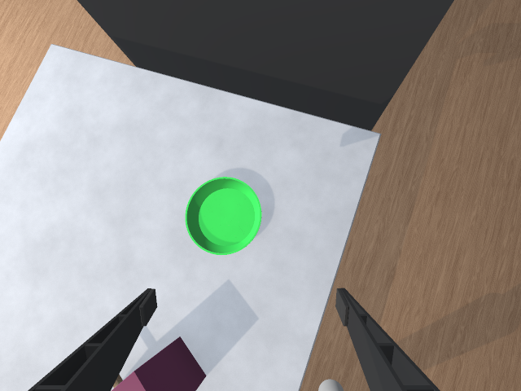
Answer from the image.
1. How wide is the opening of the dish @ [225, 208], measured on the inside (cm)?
9.8 cm
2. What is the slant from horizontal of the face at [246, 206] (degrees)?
0 deg
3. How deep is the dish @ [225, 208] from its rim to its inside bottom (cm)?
1.9 cm
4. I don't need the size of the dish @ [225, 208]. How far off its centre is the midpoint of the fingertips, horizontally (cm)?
9.6 cm
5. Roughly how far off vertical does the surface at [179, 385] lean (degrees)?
0 deg
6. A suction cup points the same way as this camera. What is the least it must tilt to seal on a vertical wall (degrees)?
77 deg
